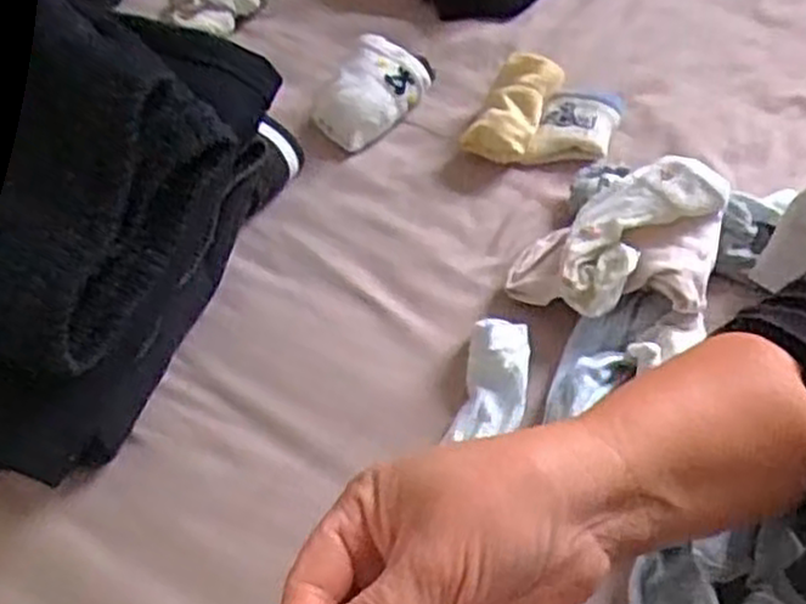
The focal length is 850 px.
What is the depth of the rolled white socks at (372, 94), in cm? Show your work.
Endpoints: (406, 49), (333, 144)
True size ≈ 8.8 cm
Size in pixels = sqrt((406 - 333)^2 + (144 - 49)^2) = 120 px
Depth = focal length * true size / size in pixels = 850 * 8.8 / 120 = 62.3 cm
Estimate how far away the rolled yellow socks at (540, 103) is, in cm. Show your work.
Endpoints: (466, 126), (618, 125)
True size ≈ 10.6 cm
Size in pixels = sqrt((618 - 466)^2 + (126 - 125)^2) = 152 px
Depth = focal length * true size / size in pixels = 850 * 10.6 / 152 = 59.3 cm
